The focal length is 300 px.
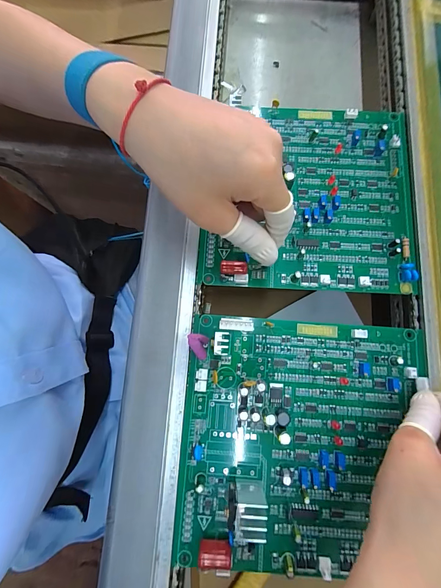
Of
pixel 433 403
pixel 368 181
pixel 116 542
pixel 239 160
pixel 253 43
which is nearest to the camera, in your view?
pixel 239 160

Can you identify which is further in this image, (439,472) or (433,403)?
(433,403)

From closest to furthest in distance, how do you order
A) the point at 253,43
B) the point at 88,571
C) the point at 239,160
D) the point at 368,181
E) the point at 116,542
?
the point at 239,160 < the point at 116,542 < the point at 368,181 < the point at 253,43 < the point at 88,571

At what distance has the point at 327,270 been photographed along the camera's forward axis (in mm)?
256

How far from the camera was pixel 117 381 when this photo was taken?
0.354 m

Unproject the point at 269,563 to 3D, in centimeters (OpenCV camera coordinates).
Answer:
(3.6, 19.1, 22.8)

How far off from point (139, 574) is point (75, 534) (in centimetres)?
20.7

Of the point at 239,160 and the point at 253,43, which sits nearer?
the point at 239,160

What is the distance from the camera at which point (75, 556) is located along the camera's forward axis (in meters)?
0.595

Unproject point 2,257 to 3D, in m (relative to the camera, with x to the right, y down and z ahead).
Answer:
(-0.146, -0.025, 0.212)

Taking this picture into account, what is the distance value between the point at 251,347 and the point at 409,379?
0.129 metres

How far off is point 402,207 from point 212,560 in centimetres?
31.1

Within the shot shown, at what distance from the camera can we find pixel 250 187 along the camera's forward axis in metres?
0.159

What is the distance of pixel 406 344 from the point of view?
0.244m

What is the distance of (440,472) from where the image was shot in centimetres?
16.2

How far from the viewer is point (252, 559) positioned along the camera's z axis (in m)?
0.229

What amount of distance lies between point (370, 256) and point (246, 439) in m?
0.182

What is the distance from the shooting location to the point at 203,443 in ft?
0.793

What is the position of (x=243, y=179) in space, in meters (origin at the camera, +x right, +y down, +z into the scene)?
(0.012, -0.061, 0.155)

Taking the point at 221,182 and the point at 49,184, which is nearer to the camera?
the point at 221,182

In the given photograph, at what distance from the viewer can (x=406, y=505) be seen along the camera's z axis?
16.3cm

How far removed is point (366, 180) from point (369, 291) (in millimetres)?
103

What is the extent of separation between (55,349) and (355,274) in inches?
9.69
